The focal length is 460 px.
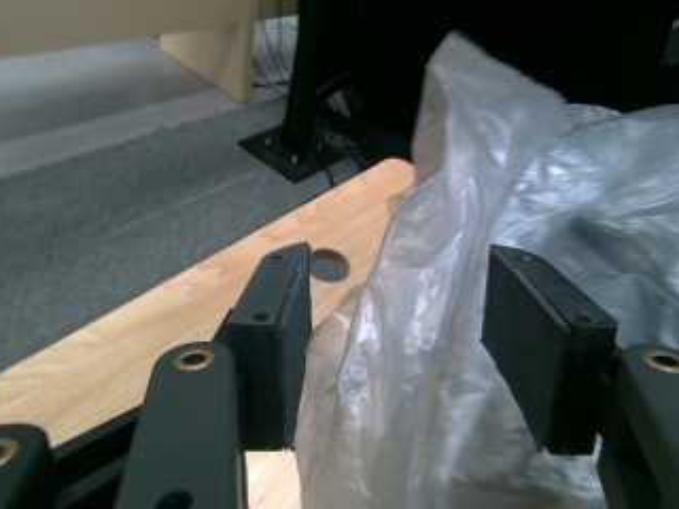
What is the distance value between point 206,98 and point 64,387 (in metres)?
1.83

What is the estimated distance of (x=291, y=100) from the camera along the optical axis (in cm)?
166.5

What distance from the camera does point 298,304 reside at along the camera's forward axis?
90 millimetres

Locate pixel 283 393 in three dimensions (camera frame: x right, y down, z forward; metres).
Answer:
(-0.009, 0.024, 0.079)

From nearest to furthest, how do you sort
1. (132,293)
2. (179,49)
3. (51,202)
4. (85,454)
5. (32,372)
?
(85,454) < (32,372) < (132,293) < (51,202) < (179,49)

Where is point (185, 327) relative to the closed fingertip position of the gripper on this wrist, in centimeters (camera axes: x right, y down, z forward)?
(-15.0, 5.7, 30.1)

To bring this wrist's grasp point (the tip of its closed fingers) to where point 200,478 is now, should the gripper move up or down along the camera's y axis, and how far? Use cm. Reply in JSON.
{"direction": "down", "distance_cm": 1.7}

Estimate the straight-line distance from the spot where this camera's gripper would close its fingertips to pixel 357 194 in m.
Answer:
0.50

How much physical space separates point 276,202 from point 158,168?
42.2 centimetres

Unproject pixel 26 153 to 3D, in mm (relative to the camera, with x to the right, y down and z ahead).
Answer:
(-1011, -327, 1521)

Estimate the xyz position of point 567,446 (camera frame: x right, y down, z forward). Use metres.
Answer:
(0.036, 0.031, 0.072)

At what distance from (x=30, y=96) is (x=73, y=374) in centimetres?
180.6

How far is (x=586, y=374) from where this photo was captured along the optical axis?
6.8 cm

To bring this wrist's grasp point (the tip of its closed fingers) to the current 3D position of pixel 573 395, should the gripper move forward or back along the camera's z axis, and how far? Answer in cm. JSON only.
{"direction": "back", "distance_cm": 4.4}

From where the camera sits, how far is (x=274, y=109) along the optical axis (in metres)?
2.03

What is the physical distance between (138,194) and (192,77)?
857 millimetres

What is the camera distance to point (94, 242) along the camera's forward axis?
4.318ft

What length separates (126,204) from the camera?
144.7 cm

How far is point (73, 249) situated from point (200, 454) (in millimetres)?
1425

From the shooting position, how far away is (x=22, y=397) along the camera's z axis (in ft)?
1.14

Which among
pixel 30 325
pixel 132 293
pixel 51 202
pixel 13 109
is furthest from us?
pixel 13 109

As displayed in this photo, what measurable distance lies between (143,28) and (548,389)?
1.79m

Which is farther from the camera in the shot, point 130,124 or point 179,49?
point 179,49

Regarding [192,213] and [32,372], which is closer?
[32,372]

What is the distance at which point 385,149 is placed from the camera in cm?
171.9

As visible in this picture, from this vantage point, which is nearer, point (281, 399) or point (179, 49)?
point (281, 399)

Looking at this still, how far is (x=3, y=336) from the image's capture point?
1073 millimetres
